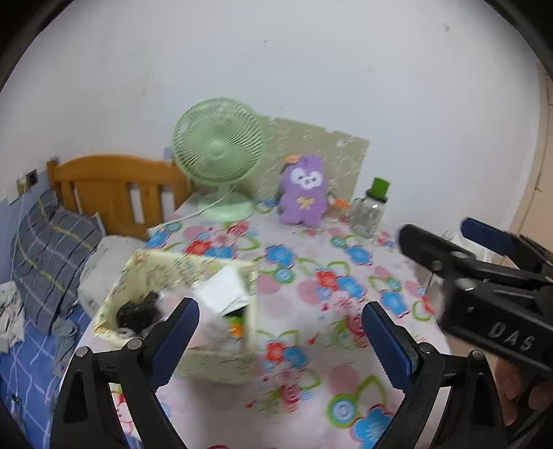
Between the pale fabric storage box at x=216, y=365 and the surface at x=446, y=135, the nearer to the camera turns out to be the pale fabric storage box at x=216, y=365.
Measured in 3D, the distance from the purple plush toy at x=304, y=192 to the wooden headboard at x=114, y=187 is 77.7 centimetres.
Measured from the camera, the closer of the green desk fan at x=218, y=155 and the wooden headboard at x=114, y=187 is the green desk fan.
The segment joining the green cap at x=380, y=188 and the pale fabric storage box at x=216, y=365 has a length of 59.8 centimetres.
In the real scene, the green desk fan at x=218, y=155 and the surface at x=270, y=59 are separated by 38.4 centimetres, point to point.
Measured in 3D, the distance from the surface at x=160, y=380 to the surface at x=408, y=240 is 14.3 centimetres.
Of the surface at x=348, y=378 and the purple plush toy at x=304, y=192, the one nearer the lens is the surface at x=348, y=378.
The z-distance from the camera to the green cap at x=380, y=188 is 56.7 centimetres.
